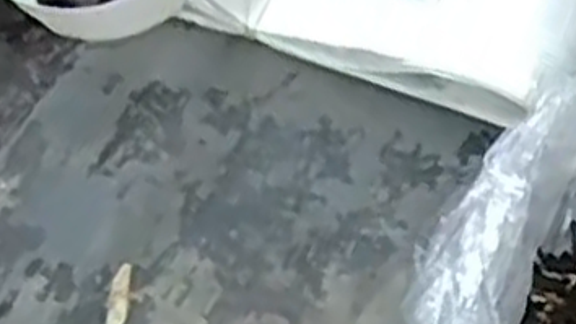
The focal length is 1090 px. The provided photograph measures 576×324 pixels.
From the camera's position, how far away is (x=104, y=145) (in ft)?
1.630

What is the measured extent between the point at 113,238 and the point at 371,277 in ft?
0.358

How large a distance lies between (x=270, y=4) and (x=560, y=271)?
0.192 meters

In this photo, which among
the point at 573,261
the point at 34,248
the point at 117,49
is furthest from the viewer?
the point at 117,49

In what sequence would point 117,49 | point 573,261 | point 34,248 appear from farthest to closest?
point 117,49 → point 34,248 → point 573,261

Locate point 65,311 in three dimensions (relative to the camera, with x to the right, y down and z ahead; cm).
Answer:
(-8.6, 5.8, 43.6)

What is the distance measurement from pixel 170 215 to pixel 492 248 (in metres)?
0.164

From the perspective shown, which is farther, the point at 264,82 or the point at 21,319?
the point at 264,82

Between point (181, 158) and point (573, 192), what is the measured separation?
0.169 m

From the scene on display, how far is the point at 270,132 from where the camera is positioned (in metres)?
0.489

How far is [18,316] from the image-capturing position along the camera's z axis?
0.440 m

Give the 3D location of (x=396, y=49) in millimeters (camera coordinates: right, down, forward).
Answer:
(47, -48, 469)

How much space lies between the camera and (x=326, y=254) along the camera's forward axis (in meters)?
0.448

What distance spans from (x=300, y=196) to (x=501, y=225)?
0.133 metres

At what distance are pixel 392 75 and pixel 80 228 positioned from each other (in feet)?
0.490

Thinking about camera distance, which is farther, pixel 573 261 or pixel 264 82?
pixel 264 82

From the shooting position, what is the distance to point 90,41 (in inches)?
20.46

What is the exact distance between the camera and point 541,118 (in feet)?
1.248

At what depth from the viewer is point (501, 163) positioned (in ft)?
1.191

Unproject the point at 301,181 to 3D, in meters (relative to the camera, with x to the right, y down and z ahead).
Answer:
(0.006, 0.008, 0.471)

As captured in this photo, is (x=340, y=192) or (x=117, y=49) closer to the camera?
(x=340, y=192)

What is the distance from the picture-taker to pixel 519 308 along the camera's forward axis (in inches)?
13.58

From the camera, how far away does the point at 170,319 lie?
43.6cm
